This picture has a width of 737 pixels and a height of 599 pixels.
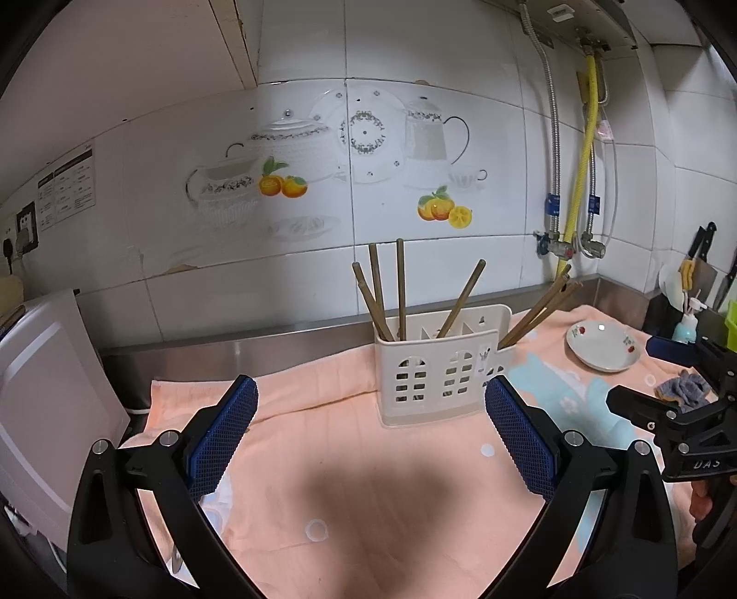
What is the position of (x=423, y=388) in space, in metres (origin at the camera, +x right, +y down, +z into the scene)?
(0.066, 0.113, 0.339)

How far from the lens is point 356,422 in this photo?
0.372 metres

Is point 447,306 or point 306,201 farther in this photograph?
point 447,306

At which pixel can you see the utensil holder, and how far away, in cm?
[438, 373], 33.1 cm

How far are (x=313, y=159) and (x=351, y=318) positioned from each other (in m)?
0.236

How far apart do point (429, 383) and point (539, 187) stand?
42.2cm

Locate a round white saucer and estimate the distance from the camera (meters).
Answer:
(604, 346), 0.451 meters

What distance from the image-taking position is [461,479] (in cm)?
27.1

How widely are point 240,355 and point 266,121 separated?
0.333 meters

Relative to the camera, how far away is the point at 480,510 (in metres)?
0.226

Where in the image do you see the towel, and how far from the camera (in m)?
[369,484], 0.276 m

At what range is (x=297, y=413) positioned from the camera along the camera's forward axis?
14.90 inches

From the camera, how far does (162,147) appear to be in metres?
0.271

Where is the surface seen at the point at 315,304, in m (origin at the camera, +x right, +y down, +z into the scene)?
(-0.082, 0.010, 0.418)

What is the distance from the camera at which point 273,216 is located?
356 mm

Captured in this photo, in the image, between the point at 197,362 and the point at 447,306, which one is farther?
the point at 447,306

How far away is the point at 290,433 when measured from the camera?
0.348m

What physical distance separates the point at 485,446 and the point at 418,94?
1.652 ft

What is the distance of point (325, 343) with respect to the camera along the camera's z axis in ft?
1.349

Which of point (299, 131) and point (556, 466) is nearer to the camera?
point (556, 466)
